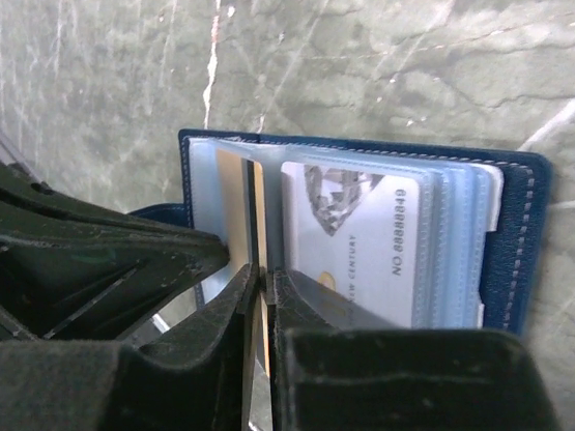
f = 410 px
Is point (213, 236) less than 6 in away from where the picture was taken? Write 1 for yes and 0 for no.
0
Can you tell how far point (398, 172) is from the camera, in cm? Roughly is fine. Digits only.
11
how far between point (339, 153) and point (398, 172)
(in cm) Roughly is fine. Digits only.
3
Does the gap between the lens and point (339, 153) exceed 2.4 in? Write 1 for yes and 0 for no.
1
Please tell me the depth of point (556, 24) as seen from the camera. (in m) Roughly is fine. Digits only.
0.09
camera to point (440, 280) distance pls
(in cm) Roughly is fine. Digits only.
11
